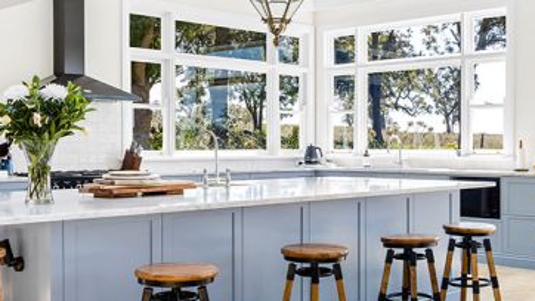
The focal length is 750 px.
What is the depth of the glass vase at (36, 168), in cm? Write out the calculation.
Edge pixels: (39, 140), (39, 203)
Physical size ≈ 31.4 cm
Size in pixels = 203 - 140 = 63 px
Depth = focal length * physical size / size in pixels = 750 * 31.4 / 63 = 373.8 cm
